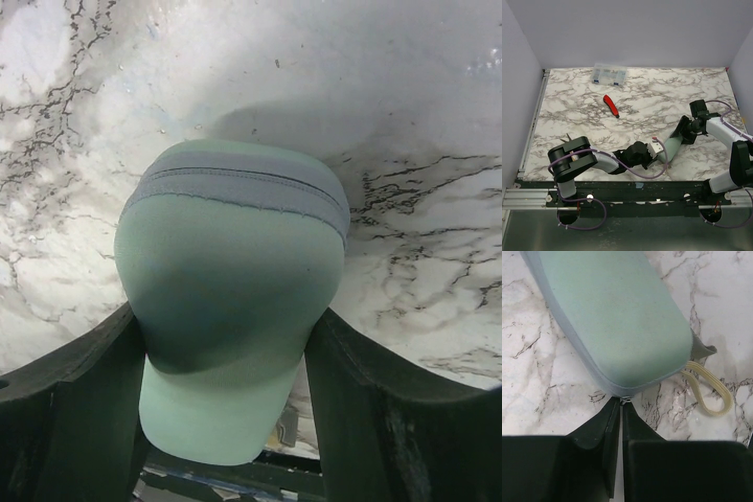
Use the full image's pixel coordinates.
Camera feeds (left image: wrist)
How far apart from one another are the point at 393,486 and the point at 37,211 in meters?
0.212

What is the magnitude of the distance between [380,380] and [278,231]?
4.3 centimetres

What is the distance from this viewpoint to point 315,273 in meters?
0.109

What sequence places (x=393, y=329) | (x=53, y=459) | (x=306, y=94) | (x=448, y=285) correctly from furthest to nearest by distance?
1. (x=393, y=329)
2. (x=448, y=285)
3. (x=306, y=94)
4. (x=53, y=459)

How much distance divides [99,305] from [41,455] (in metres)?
0.204

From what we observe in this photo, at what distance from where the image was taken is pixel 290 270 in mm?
107

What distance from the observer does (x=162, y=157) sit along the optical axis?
4.56 inches

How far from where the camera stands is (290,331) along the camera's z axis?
0.123m

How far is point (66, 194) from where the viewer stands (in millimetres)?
198

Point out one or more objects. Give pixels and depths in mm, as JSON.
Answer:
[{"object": "worktop", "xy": [452, 126], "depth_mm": 116}, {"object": "umbrella", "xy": [227, 272], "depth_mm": 108}]

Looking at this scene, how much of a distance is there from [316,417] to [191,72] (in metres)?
0.116

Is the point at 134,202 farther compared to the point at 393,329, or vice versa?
the point at 393,329

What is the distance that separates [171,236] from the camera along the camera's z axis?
104 mm

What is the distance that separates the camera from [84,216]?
0.204m

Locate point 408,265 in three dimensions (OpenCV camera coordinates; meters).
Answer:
(0.058, 0.006, 0.152)

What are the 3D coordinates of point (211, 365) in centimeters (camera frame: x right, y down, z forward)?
(-1.3, 3.7, 13.4)

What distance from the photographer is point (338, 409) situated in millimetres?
95

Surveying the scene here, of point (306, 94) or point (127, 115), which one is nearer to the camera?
point (306, 94)
